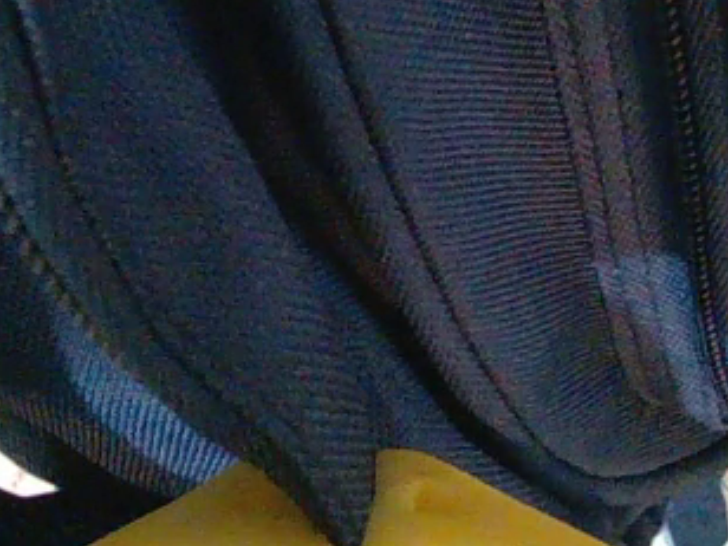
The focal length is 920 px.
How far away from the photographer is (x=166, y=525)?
77mm

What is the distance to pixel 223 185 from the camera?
73 millimetres

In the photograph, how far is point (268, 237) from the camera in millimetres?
77

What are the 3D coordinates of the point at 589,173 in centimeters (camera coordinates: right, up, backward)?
(2.4, 1.1, -9.8)

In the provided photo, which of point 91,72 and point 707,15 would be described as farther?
point 707,15

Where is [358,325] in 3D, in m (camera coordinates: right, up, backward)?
(-0.001, -0.005, -0.095)

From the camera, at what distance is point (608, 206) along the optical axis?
102mm

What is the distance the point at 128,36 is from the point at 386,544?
43 millimetres

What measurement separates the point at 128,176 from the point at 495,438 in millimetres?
65

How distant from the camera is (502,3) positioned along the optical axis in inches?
3.27

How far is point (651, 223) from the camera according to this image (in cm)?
10.3

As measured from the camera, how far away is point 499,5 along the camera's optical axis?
3.27 inches

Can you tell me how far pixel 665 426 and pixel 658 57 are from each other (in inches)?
2.54

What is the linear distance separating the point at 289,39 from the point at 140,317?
2.6 centimetres

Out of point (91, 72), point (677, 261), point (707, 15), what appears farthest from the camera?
point (677, 261)

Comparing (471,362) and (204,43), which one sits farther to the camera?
(471,362)

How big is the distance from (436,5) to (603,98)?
0.022 m

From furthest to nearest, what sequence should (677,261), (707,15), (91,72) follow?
(677,261), (707,15), (91,72)

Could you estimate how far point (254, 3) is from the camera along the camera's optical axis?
0.074 m

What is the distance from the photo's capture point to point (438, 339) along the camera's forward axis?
99 mm

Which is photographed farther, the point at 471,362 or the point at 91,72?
the point at 471,362

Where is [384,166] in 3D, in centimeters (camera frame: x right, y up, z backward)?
(0.2, 1.0, -8.5)
